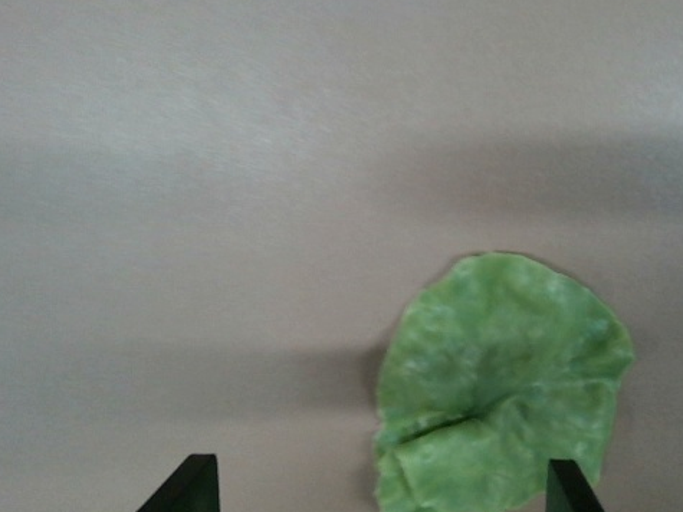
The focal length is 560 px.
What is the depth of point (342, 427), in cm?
25.1
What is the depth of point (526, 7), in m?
0.212
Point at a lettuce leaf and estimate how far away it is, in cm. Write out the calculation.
Pixel: (505, 363)
Edges: (376, 447), (621, 324)
Span in pixels = √((621 − 376)² + (447 − 324)²) = 274 px
Actual span ≈ 12.0 cm
Distance from the camera = focal length × actual span / span in pixels = 560 × 12.0 / 274 = 24.5 cm
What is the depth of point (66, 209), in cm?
23.0
